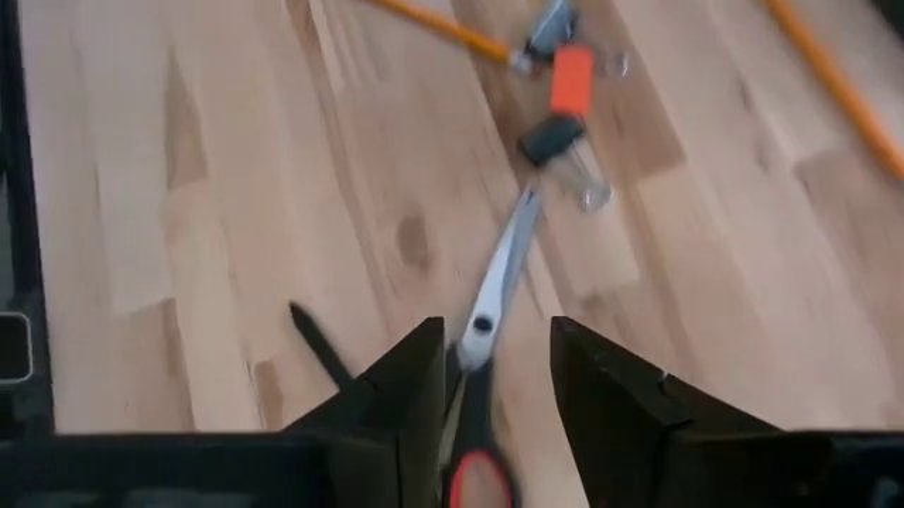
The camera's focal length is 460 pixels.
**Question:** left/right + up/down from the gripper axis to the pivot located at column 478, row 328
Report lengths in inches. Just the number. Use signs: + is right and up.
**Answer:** [-0.1, -2.6]

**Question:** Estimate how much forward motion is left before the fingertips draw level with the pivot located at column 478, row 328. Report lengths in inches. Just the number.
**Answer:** 4.6

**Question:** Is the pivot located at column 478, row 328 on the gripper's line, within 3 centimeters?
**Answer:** no

